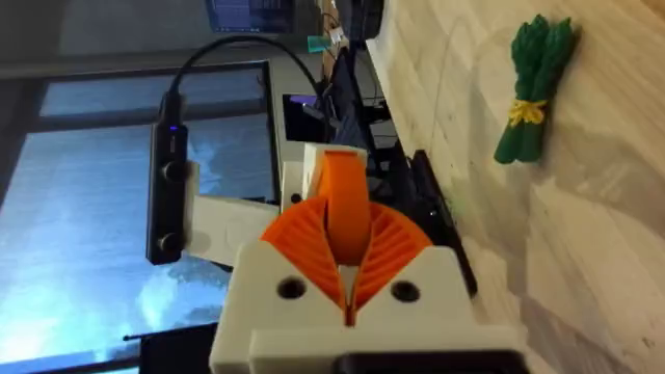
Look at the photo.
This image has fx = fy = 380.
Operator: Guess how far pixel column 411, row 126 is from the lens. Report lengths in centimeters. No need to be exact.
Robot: Pixel column 411, row 126 sits about 53 cm away.
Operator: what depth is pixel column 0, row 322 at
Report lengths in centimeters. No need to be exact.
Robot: I'd say 169 cm.
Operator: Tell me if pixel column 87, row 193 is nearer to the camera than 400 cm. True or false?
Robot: True
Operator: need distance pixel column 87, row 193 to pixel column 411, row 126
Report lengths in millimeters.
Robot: Around 2063 mm, point to point.
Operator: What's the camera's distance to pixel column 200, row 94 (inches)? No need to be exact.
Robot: I'd estimate 99 in.
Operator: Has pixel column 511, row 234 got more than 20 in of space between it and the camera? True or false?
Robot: False
